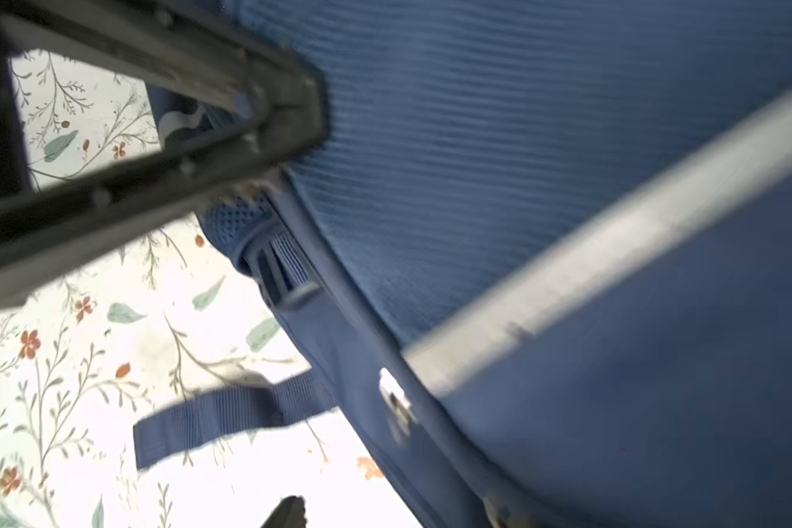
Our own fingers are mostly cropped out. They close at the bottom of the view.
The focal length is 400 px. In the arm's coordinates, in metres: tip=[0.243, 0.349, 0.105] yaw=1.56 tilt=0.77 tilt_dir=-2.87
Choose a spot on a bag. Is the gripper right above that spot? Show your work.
Bag: pixel (622, 259)
Where the gripper would land: (460, 466)
Offset right in the picture ≈ 0.050 m
Offset up in the picture ≈ 0.051 m
Picture right, in the arm's axes = (cos(yaw), sin(yaw)) = (cos(1.56), sin(1.56)) = (0.011, 1.000)
Picture up, in the arm's axes = (-sin(yaw), cos(yaw)) = (-1.000, 0.011)
Move = offset right × picture right + offset up × picture up = 0.050 × (0.011, 1.000) + 0.051 × (-1.000, 0.011) = (-0.050, 0.051) m
New position = tip + move = (0.243, 0.349) + (-0.050, 0.051) = (0.193, 0.400) m
Distance to move = √((-0.050)² + 0.051²) = 0.071 m
Lined up (within 0.02 m)? 0.071 ≥ 0.02, so no
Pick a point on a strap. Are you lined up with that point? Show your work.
Strap: pixel (234, 410)
Where the gripper would land: (460, 466)
Offset right in the picture ≈ -0.117 m
Offset up in the picture ≈ 0.023 m
Picture right, in the arm's axes = (cos(yaw), sin(yaw)) = (cos(1.56), sin(1.56)) = (0.011, 1.000)
Picture up, in the arm's axes = (-sin(yaw), cos(yaw)) = (-1.000, 0.011)
Move = offset right × picture right + offset up × picture up = -0.117 × (0.011, 1.000) + 0.023 × (-1.000, 0.011) = (-0.024, -0.117) m
New position = tip + move = (0.243, 0.349) + (-0.024, -0.117) = (0.219, 0.232) m
Distance to move = √((-0.024)² + (-0.117)²) = 0.119 m
Lined up (within 0.02 m)? 0.119 ≥ 0.02, so no
